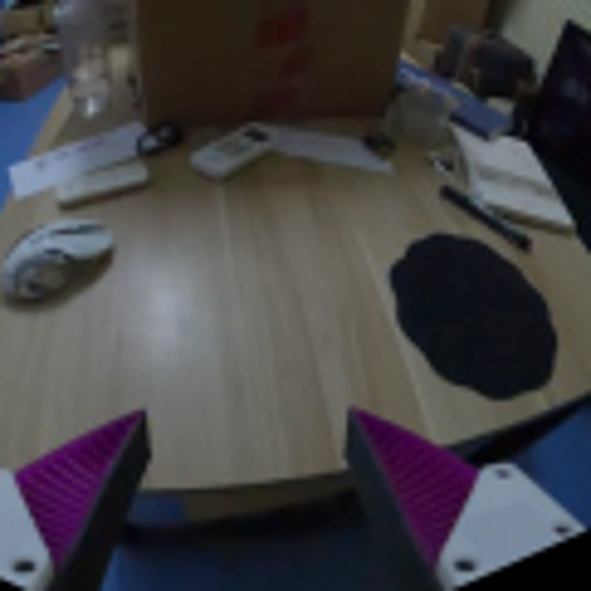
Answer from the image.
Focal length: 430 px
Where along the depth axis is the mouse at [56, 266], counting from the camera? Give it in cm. 36.2 centimeters
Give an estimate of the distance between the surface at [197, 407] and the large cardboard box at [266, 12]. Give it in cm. 49.5 centimeters
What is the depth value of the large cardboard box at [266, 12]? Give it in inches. 19.0 inches
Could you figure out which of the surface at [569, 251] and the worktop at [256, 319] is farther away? the surface at [569, 251]
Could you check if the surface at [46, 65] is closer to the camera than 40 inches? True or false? false
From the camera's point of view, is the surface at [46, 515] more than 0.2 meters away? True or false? false
